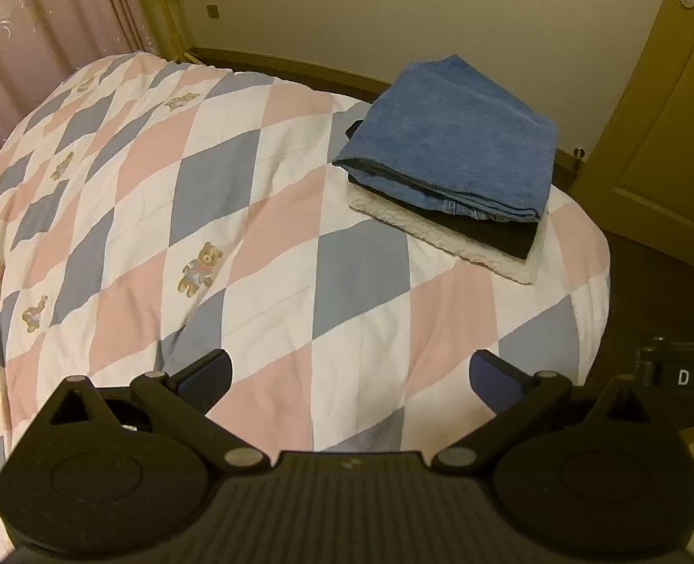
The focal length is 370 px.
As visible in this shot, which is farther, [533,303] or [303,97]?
[303,97]

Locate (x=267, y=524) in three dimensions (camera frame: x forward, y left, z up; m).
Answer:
(0.046, 0.012, -0.037)

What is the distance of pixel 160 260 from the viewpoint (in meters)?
0.494

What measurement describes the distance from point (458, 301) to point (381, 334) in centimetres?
10.7

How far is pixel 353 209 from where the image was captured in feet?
1.700

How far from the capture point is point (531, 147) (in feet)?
1.306

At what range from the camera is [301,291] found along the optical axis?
0.466 m

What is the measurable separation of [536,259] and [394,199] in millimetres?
198

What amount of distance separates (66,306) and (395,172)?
1.783ft

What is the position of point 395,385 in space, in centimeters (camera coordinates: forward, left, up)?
(41.9, -5.6, -12.1)

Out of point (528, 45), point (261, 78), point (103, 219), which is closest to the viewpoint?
point (103, 219)

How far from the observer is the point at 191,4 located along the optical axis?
1222 mm

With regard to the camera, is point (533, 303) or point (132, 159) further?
point (132, 159)

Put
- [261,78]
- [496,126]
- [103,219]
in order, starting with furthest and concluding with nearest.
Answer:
[261,78], [103,219], [496,126]

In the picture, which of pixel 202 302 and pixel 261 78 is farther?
pixel 261 78

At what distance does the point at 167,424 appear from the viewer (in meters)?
0.072

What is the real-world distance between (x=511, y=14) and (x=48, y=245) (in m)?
1.367

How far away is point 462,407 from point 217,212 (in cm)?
42.4

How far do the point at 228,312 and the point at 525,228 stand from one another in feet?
1.273

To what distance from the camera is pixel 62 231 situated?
53.9 cm

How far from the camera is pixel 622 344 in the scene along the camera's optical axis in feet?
3.279

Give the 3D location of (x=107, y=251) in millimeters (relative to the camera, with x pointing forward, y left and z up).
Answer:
(497, 381, 45)

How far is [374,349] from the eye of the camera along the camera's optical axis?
433mm
